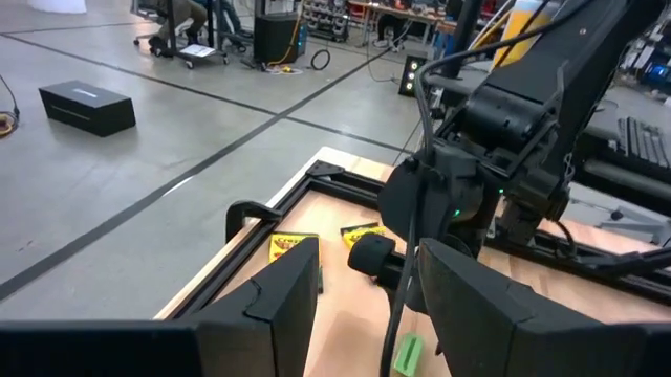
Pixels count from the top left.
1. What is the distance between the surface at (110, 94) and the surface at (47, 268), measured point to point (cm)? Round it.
149 centimetres
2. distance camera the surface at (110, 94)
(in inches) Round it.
95 inches
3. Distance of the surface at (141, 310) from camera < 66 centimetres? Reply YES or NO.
NO
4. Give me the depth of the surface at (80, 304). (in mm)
1284 millimetres
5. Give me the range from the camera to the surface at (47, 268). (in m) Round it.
1.39 metres
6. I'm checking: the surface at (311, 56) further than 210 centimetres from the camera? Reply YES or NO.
YES
